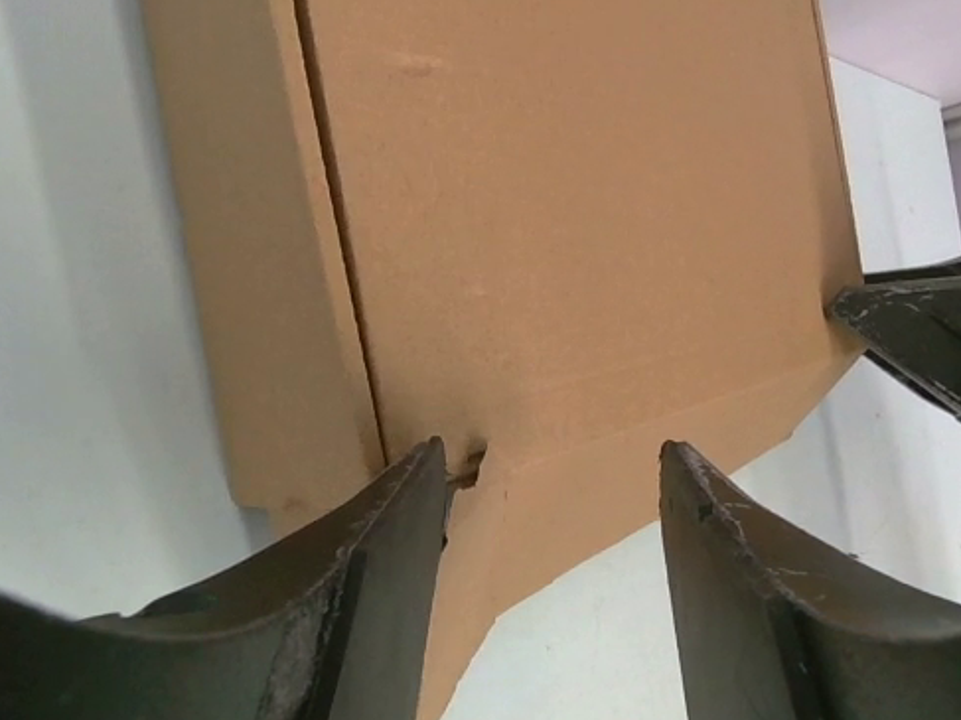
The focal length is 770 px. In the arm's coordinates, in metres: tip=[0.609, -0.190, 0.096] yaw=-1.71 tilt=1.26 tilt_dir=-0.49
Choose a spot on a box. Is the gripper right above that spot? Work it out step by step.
Box: at (571, 225)
Going straight down, the gripper lands at: (483, 467)
Offset right in the image ≈ 0.027 m
Offset up in the image ≈ 0.063 m
Image right, in the arm's axes = (cos(yaw), sin(yaw)) = (cos(-1.71), sin(-1.71)) = (-0.139, -0.990)
Image up, in the arm's axes = (-sin(yaw), cos(yaw)) = (0.990, -0.139)
Move = offset right × image right + offset up × image up = 0.027 × (-0.139, -0.990) + 0.063 × (0.990, -0.139) = (0.059, -0.035) m
New position = tip + move = (0.609, -0.190) + (0.059, -0.035) = (0.668, -0.225) m
Length of the move = √(0.059² + (-0.035)²) = 0.069 m
Lined up (within 0.02 m)? 0.069 ≥ 0.02, so no
